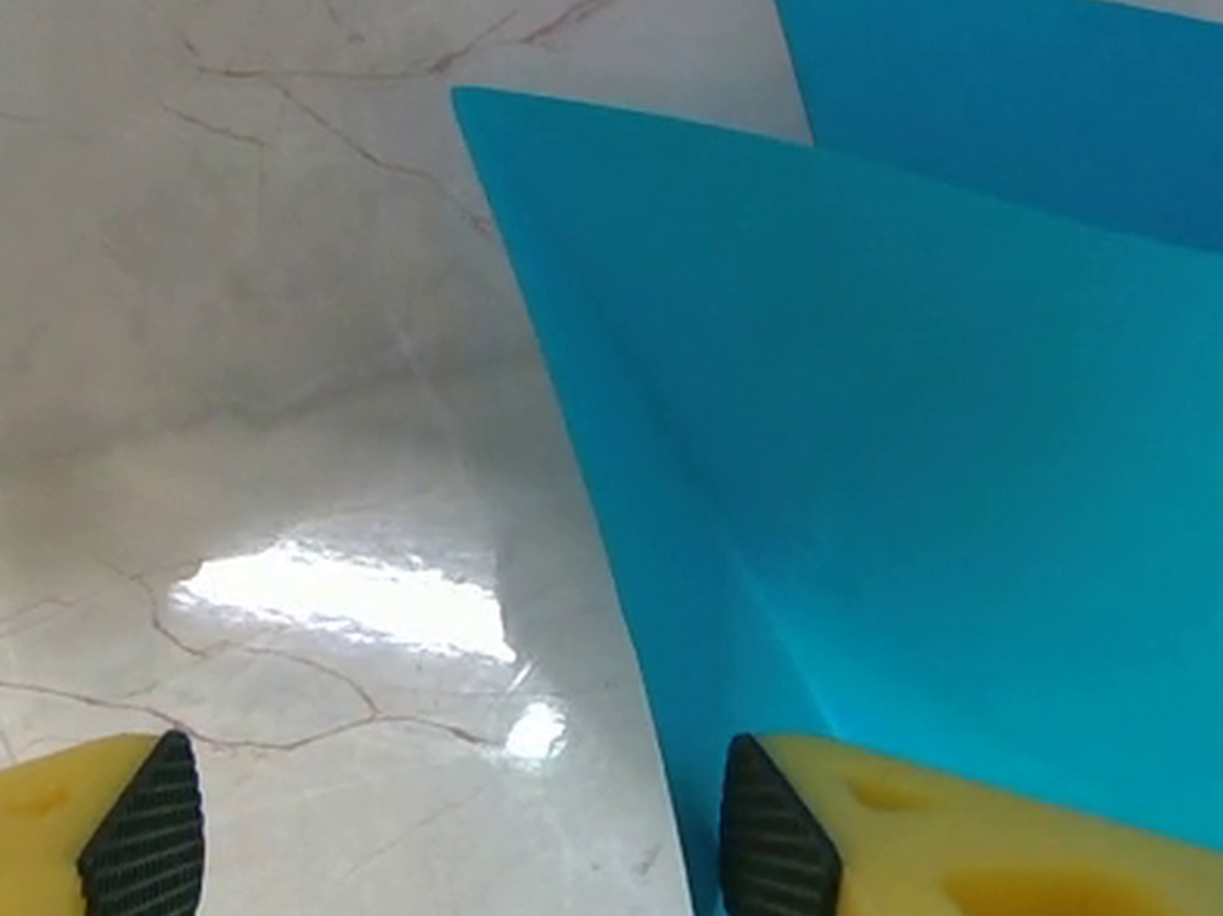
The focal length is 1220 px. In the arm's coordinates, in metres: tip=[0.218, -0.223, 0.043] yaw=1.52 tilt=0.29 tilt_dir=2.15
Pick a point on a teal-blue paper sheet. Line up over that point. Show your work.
Teal-blue paper sheet: pixel (1028, 495)
Where the gripper would land: (389, 619)
Error right in the image ≈ 0.067 m
Error up in the image ≈ 0.008 m
Image right, in the arm's axes = (cos(yaw), sin(yaw)) = (cos(1.52), sin(1.52)) = (0.051, 0.999)
Image up, in the arm's axes = (-sin(yaw), cos(yaw)) = (-0.999, 0.051)
Move = error right × image right + error up × image up = 0.067 × (0.051, 0.999) + 0.008 × (-0.999, 0.051) = (-0.005, 0.067) m
Target = tip + move = (0.218, -0.223) + (-0.005, 0.067) = (0.213, -0.156) m
Distance to move = √((-0.005)² + 0.067²) = 0.067 m
Lined up before the move (within 0.02 m)? 0.067 ≥ 0.02, so no
